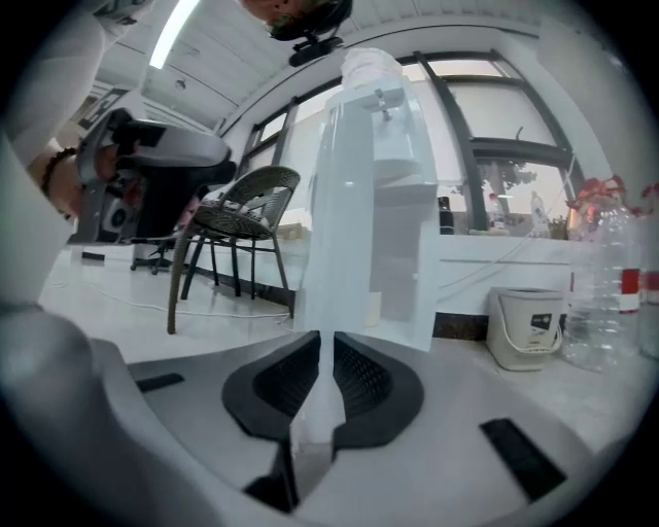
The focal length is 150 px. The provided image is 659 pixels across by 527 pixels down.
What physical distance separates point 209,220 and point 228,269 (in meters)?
0.832

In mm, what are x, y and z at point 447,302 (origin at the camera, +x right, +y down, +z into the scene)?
(413, 152, 450)

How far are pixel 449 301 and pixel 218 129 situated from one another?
4064 mm

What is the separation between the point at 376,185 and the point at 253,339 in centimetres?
52.7

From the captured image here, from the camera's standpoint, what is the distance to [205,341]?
34.2cm

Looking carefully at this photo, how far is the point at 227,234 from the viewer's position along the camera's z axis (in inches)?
28.10

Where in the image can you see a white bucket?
(530, 324)

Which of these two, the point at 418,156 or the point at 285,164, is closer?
the point at 418,156

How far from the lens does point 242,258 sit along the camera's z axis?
1.124 m

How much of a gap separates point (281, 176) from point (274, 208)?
0.231 meters

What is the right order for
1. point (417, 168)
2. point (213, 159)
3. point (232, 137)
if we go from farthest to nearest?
point (232, 137) → point (417, 168) → point (213, 159)

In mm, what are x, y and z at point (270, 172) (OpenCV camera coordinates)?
(-196, -292, 472)

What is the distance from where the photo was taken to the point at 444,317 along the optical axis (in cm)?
44.6

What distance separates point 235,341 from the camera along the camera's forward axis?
38.5 centimetres

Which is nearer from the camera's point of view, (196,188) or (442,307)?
(196,188)

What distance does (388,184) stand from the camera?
0.284 m

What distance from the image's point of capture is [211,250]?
44.41 inches

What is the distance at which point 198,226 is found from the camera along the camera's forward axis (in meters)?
0.597
